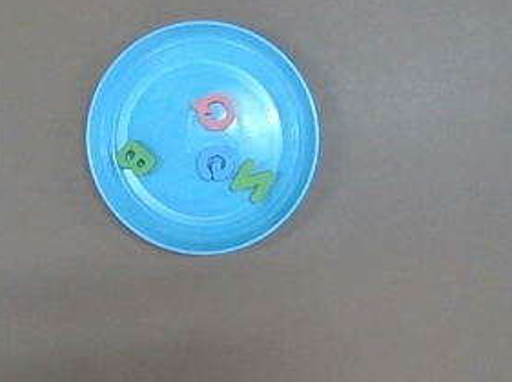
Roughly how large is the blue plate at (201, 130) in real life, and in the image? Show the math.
Real span ≈ 19.6 cm
Edges: (203, 22), (203, 253)
Span in pixels = 253 − 22 = 231 px
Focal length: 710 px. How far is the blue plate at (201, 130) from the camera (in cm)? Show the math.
Distance = focal length × real span / span in pixels = 710 × 19.6 / 231 = 60.2 cm
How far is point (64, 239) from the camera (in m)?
0.63
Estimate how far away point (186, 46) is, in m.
0.60
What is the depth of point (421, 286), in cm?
62.3
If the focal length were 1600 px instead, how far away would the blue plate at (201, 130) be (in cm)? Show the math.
Distance = focal length × real span / span in pixels = 1600 × 19.6 / 231 = 135.8 cm
